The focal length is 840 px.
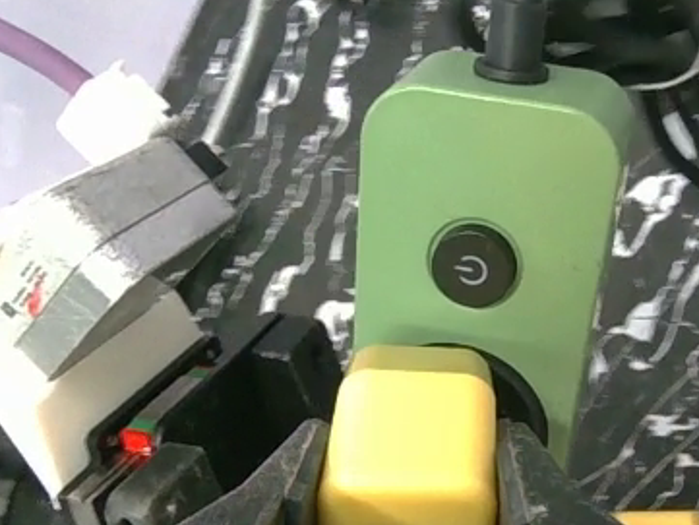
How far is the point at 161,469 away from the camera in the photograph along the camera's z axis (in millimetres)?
179

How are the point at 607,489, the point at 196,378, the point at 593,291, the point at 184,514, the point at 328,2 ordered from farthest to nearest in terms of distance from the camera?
the point at 328,2, the point at 607,489, the point at 196,378, the point at 184,514, the point at 593,291

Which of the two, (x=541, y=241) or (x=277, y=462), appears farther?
(x=541, y=241)

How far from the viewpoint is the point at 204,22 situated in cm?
63.8

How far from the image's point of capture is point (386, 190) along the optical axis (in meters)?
0.153

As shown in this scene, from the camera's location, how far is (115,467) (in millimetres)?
190

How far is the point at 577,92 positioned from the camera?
0.474ft

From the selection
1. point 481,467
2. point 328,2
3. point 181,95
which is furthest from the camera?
point 181,95

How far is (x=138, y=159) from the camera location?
0.583 ft

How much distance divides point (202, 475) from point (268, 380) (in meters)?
0.043

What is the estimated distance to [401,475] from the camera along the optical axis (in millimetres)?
117

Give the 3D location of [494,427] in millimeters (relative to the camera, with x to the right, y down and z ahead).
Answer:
(23, 26, 130)

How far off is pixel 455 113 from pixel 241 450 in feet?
0.370

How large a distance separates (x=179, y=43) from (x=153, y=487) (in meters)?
0.526

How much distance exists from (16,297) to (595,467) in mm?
277

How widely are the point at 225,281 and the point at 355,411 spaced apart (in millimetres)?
439

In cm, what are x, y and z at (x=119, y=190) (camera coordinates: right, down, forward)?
(-4.4, -1.3, 17.0)

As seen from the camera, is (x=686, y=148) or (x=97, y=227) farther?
(x=686, y=148)

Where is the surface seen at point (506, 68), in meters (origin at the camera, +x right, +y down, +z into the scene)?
(0.028, -0.034, 0.151)

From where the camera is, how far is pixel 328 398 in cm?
22.7

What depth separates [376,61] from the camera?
1.695 ft

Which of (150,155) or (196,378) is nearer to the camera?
(150,155)
